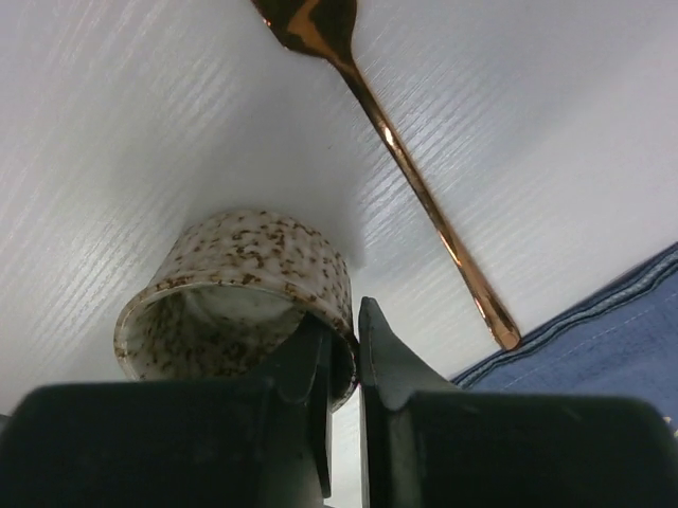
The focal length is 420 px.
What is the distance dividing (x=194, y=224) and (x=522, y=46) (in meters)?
0.112

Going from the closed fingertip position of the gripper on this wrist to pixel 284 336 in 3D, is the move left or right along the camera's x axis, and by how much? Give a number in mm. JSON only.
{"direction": "left", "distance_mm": 23}

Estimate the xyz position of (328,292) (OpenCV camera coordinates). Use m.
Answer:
(-0.004, 0.011, 0.117)

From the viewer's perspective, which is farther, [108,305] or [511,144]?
[108,305]

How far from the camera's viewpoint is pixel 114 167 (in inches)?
4.83

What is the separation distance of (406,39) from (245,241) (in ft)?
0.229

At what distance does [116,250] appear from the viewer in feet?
0.462

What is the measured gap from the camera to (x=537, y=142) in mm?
130

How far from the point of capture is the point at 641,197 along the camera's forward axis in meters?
0.147

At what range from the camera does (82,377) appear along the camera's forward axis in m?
0.181

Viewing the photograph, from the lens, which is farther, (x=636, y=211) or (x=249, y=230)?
(x=636, y=211)

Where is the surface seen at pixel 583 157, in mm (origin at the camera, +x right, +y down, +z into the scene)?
(79, -32, 135)

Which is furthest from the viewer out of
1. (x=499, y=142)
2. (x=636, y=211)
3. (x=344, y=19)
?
(x=636, y=211)

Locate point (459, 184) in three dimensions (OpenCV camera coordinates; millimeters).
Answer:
(38, -23, 138)

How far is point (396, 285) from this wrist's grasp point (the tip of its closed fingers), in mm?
25

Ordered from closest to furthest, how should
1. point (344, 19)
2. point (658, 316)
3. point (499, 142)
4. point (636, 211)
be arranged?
point (344, 19)
point (499, 142)
point (636, 211)
point (658, 316)

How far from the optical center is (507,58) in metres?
0.114

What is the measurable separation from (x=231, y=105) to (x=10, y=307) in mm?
117

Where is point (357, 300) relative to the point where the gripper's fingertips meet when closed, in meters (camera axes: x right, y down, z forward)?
(0.004, -0.001, 0.017)

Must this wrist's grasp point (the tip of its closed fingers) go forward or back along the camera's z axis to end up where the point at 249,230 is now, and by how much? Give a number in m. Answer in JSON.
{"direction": "back", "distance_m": 0.026}

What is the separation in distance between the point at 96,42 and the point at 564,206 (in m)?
0.152

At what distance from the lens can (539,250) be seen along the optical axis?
15.9cm

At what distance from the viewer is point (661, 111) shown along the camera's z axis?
127 mm

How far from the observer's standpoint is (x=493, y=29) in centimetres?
10.9

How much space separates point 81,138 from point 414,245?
0.111m

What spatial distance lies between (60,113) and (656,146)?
0.182 meters

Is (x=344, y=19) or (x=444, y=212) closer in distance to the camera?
(x=344, y=19)
